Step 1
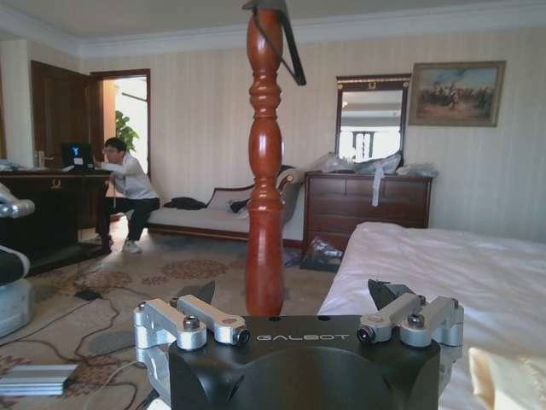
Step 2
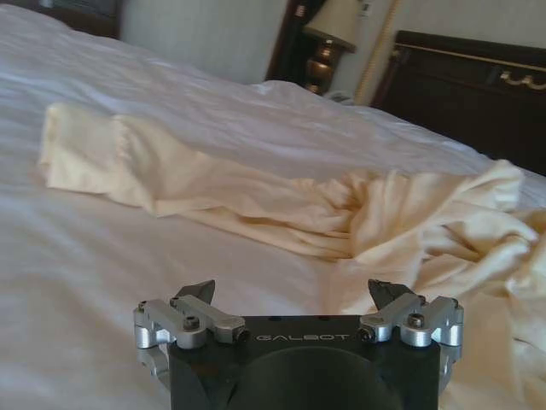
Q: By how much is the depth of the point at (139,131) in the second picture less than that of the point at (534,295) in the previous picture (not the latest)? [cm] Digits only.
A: 49
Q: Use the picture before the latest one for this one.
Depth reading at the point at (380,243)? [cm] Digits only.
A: 137
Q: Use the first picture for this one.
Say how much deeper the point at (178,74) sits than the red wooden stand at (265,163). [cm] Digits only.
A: 339
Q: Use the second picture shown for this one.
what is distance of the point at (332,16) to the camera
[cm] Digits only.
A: 243
